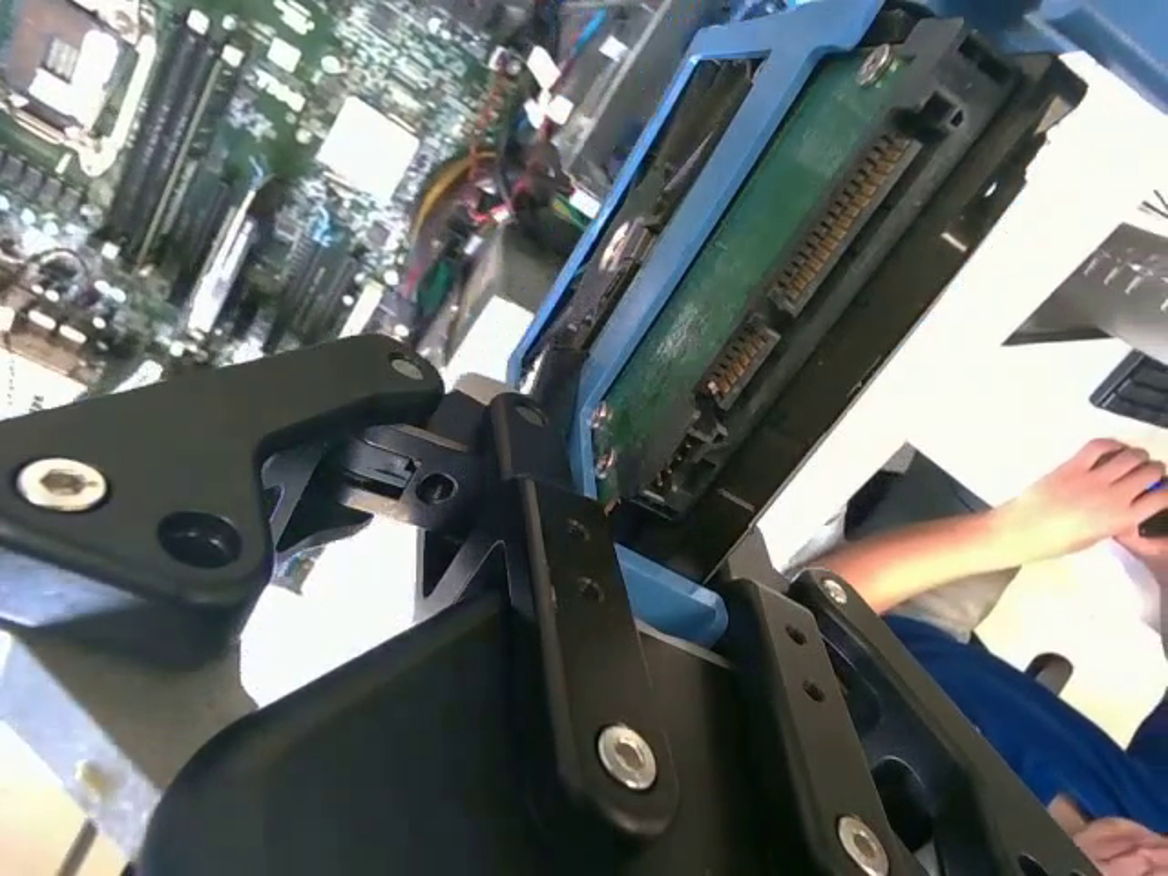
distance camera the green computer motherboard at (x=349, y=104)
0.411 meters.

